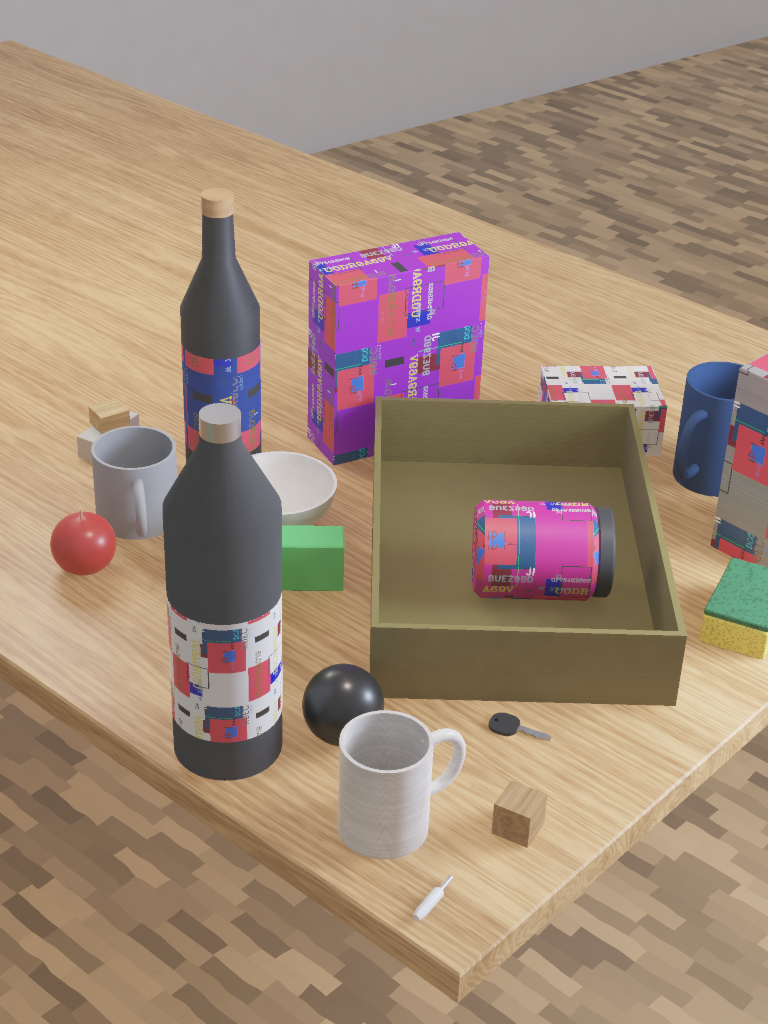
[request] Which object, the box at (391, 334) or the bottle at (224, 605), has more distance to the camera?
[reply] The box
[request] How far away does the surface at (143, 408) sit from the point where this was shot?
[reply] 184 cm
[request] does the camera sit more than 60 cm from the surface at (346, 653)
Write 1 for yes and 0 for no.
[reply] 1
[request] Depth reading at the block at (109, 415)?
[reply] 174 cm
